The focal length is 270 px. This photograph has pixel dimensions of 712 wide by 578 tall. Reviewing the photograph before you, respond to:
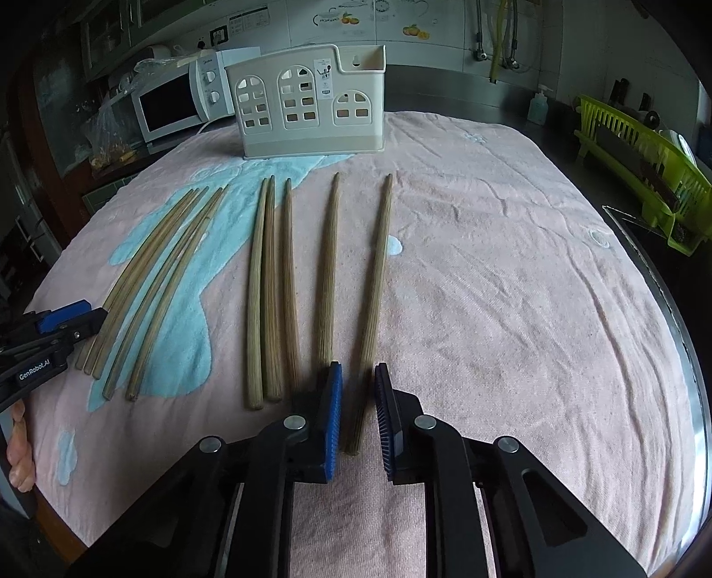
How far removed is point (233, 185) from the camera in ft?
0.878

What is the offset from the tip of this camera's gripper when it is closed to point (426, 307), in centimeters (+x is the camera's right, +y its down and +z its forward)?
(4.0, -3.4, 2.3)

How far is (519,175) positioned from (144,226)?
17.74 inches

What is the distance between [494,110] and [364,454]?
1076 millimetres

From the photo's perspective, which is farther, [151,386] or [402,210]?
[402,210]

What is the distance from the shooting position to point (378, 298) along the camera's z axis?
153 mm

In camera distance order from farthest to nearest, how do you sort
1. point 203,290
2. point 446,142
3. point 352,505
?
point 446,142 → point 203,290 → point 352,505

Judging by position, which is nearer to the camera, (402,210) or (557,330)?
(557,330)

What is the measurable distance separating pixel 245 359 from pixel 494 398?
0.129 m

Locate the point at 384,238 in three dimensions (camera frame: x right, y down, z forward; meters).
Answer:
(0.020, -0.045, 0.186)

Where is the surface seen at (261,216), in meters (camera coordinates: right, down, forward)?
(-0.078, -0.072, 0.212)

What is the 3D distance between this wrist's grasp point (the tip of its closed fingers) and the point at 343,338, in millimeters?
23

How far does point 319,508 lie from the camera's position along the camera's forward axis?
0.089m

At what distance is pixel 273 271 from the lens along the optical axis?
0.564 ft

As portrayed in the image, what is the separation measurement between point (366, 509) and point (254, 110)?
0.390 meters

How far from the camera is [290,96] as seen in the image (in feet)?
0.806

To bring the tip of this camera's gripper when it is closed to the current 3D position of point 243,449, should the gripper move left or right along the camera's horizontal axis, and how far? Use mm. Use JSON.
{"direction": "left", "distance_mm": 34}

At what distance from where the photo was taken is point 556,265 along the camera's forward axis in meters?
0.170

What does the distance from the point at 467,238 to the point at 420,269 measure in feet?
0.175

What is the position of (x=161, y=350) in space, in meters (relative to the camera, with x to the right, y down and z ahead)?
(-0.122, 0.030, 0.140)

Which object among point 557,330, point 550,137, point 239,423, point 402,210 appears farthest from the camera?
point 550,137

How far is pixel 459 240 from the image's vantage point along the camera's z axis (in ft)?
0.617

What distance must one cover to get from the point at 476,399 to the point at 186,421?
146 mm

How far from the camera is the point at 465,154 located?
11.84 inches

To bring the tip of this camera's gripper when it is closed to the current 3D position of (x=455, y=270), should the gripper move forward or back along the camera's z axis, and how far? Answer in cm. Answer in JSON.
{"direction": "forward", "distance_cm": 4.0}

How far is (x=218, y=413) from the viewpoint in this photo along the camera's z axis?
11.7 centimetres

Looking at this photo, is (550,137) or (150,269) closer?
(150,269)
